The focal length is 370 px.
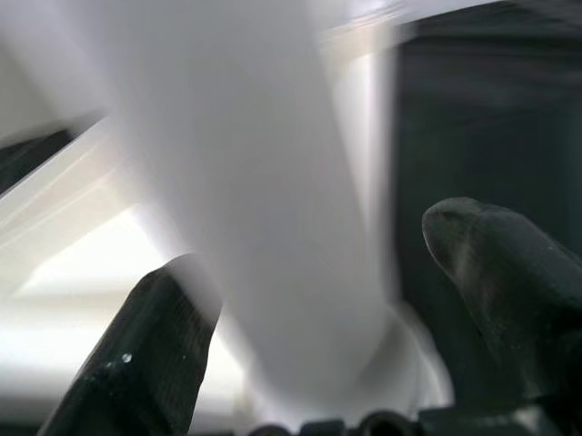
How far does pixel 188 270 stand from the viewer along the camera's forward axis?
81mm

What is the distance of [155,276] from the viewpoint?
0.081 metres

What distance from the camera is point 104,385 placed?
60mm

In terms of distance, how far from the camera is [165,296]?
0.243 ft

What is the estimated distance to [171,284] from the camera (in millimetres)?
76

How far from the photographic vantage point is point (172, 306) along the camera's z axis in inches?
2.89

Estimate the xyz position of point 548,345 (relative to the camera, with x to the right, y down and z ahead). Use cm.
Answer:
(4.2, 2.2, 6.0)

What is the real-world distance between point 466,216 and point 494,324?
0.92 inches

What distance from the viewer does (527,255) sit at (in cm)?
6.7

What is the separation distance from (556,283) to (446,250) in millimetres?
28

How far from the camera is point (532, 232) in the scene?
75 millimetres

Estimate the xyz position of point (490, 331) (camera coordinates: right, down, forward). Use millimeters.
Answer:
(40, 24, 74)

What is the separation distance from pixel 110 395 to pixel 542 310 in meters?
0.073

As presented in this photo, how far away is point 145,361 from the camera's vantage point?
0.064 metres

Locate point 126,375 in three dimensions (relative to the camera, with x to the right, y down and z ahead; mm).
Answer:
(-28, 27, 61)

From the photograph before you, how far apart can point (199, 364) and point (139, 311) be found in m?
0.023
